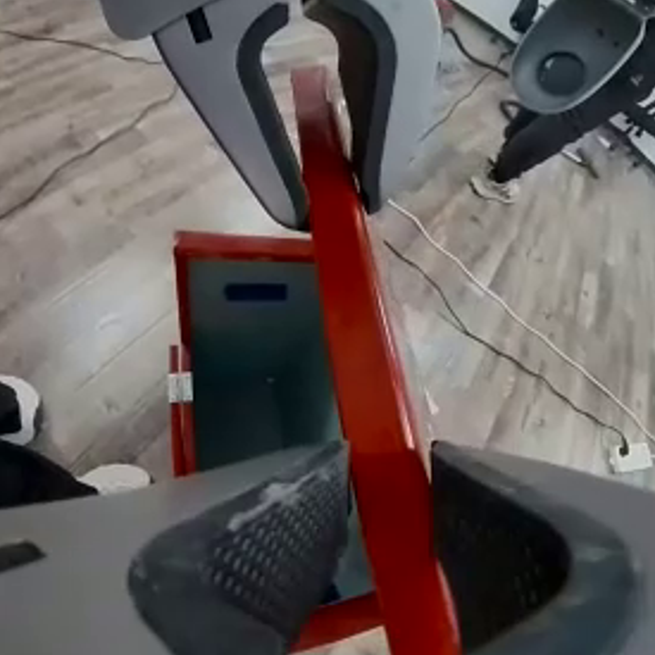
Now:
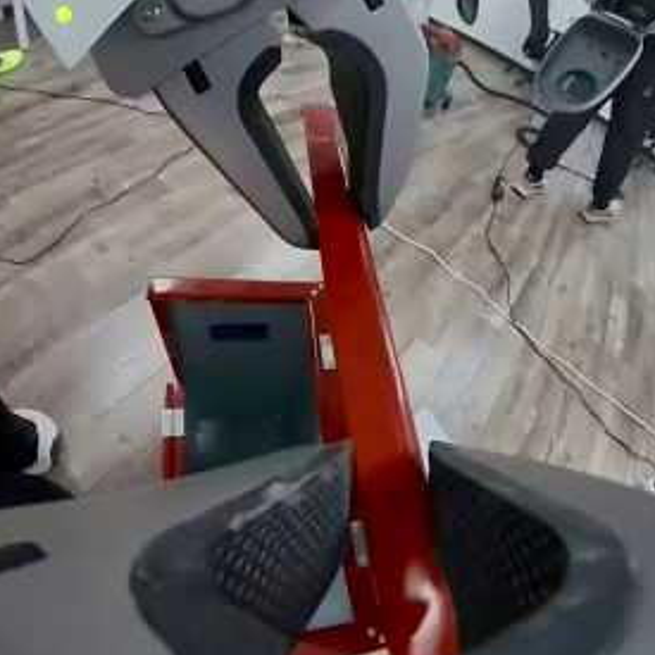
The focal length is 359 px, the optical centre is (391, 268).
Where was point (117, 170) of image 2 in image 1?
[93, 117]
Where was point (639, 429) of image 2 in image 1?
[606, 399]
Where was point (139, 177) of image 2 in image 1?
[117, 126]
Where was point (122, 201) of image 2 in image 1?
[100, 152]
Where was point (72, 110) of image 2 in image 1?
[44, 53]
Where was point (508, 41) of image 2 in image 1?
[496, 12]
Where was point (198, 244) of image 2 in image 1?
[181, 199]
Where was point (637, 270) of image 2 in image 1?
[608, 248]
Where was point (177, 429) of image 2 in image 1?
[185, 395]
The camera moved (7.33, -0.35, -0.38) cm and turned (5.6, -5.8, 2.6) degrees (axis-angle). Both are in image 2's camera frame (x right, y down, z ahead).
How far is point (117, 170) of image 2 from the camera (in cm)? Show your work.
In image 1: (93, 117)
Lens distortion: too large to triangulate
Depth: about 106.5 cm
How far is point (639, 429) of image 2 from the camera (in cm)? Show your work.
In image 1: (606, 399)
Lens distortion: too large to triangulate
Depth: about 106.1 cm
